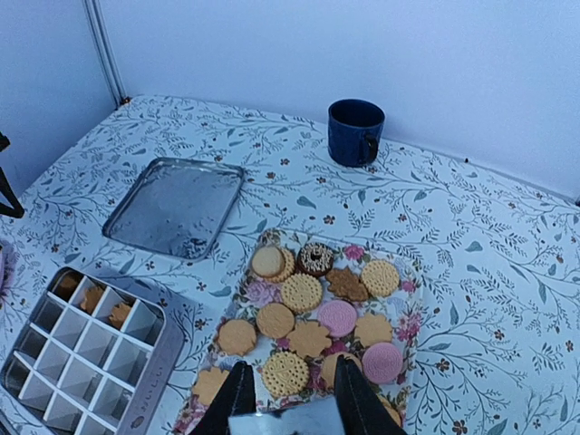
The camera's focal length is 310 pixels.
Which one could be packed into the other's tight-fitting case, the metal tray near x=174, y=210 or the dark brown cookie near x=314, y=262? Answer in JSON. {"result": "the dark brown cookie"}
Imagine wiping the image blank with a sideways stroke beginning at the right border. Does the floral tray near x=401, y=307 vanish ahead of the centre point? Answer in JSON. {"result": "yes"}
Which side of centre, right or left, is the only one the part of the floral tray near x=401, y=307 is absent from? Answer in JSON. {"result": "left"}
